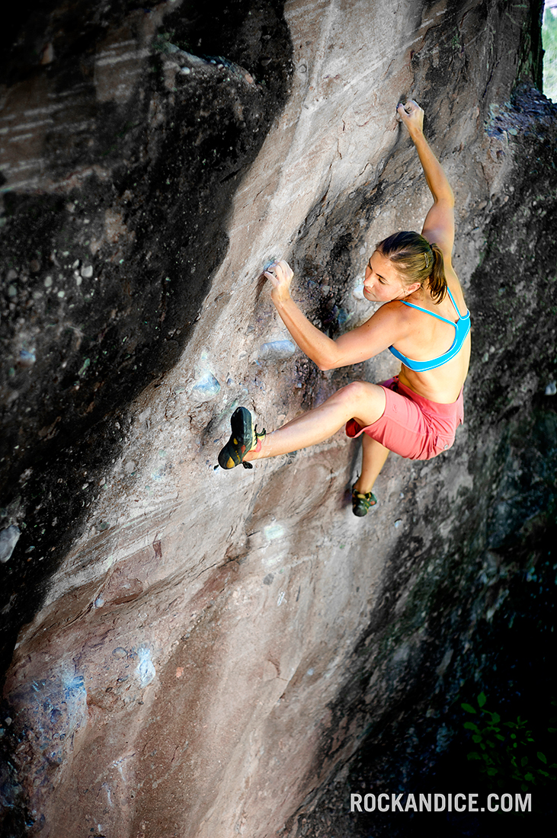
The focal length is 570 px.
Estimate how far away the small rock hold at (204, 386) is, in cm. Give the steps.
Edges: (194, 399), (216, 378)
True size ≈ 12.7 cm
Size in pixels = √((216 − 194)² + (399 − 378)²) = 30 px
Depth = focal length × true size ÷ size in pixels = 570 × 12.7 ÷ 30 = 241.3 cm
